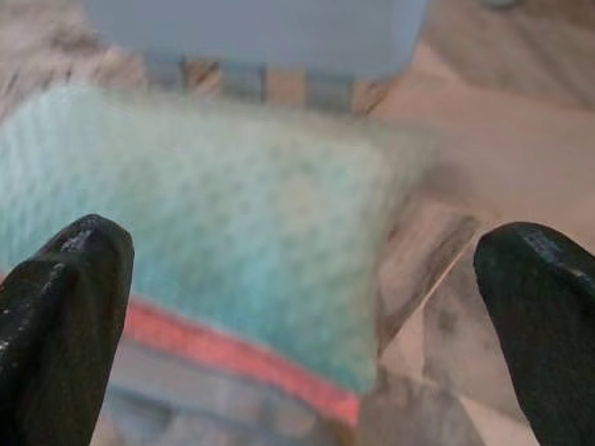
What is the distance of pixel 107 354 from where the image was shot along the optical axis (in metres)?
0.09

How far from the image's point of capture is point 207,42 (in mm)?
515

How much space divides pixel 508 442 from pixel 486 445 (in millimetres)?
31

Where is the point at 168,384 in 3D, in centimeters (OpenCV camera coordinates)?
(-12.8, 16.0, 52.9)

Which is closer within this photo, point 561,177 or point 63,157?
point 63,157

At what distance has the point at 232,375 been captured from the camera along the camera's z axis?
46.5 centimetres

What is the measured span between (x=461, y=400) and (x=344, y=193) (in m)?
0.52

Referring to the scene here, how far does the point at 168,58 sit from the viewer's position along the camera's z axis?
1.806 feet

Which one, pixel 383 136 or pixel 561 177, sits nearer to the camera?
pixel 383 136

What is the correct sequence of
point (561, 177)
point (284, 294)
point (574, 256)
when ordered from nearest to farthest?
point (574, 256), point (284, 294), point (561, 177)

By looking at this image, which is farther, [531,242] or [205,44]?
[205,44]

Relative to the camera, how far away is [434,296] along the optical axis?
2.931ft

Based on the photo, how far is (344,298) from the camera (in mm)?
386

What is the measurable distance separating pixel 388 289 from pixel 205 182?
0.54 metres

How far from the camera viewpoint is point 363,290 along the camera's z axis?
0.39m

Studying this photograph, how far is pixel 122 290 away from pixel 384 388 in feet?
2.55

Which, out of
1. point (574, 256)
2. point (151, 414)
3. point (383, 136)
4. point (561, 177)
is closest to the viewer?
point (574, 256)

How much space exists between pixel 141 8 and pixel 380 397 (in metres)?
0.62

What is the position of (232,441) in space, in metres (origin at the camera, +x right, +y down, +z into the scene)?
(-0.094, 0.316, 0.783)

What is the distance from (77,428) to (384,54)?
446mm

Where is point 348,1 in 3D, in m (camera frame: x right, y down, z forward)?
(0.043, -0.184, 0.445)

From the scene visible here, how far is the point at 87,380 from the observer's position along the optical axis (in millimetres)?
78

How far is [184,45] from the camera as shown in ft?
1.73
